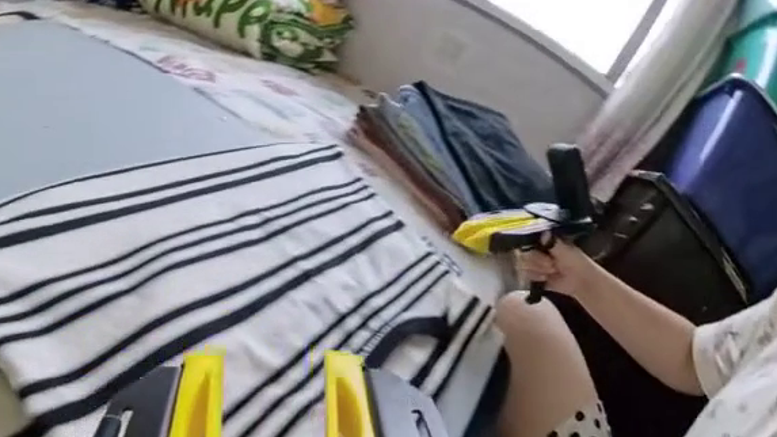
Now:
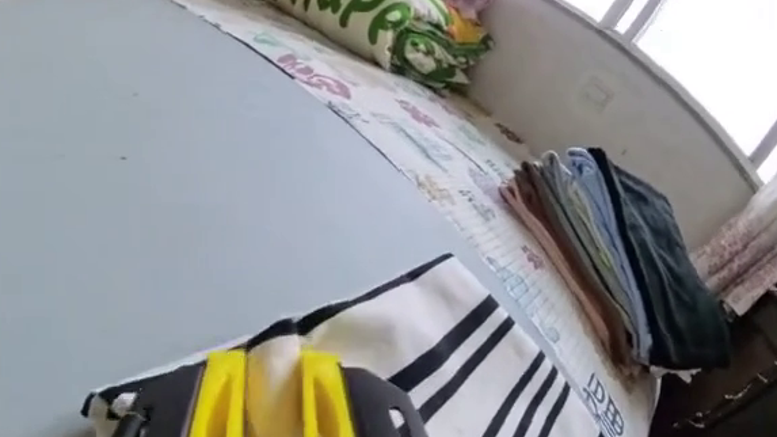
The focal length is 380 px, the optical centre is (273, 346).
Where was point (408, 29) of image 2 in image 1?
[272, 21]
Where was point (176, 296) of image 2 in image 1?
[79, 192]
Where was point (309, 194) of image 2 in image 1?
[167, 141]
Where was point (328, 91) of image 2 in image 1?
[196, 79]
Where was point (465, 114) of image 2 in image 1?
[333, 86]
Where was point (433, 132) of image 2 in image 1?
[291, 99]
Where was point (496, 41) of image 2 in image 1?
[357, 19]
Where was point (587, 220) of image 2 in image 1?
[416, 136]
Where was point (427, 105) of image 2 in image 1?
[293, 81]
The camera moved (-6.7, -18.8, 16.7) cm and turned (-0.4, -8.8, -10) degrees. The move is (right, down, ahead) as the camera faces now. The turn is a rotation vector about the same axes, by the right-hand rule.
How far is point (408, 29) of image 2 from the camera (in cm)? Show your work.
In image 1: (272, 21)
Lens distortion: too large to triangulate
Estimated depth ≈ 103.7 cm
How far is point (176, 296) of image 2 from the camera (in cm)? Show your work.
In image 1: (79, 192)
Lens distortion: too large to triangulate
Estimated depth ≈ 27.0 cm
